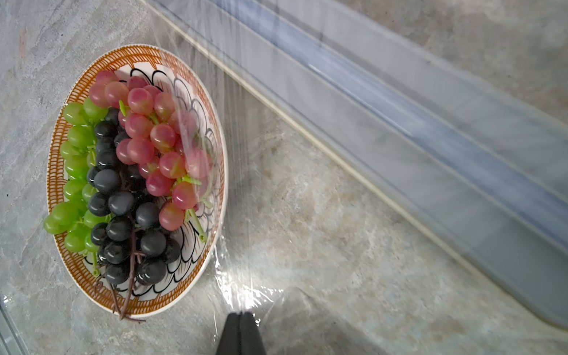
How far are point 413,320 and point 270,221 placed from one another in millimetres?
105

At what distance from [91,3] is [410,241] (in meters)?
0.379

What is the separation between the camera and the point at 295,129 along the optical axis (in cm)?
18.4

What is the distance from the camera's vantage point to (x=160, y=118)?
0.602 ft

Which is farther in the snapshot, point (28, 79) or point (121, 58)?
point (28, 79)

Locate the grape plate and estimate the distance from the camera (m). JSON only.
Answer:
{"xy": [57, 179], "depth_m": 0.212}

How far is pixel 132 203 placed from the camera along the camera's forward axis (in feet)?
0.576

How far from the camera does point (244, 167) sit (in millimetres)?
194

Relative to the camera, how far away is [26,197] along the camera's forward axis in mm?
280

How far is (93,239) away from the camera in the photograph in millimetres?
171

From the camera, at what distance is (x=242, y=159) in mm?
195

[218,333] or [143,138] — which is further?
[218,333]

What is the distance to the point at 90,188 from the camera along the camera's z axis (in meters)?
0.187

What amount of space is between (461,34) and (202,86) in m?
0.156

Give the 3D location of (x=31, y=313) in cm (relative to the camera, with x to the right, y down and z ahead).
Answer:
(-33.1, 16.7, 26.8)

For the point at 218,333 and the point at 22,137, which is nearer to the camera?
the point at 218,333

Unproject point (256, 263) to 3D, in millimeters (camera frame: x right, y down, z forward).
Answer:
(-22, 62, 187)

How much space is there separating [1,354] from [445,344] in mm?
533
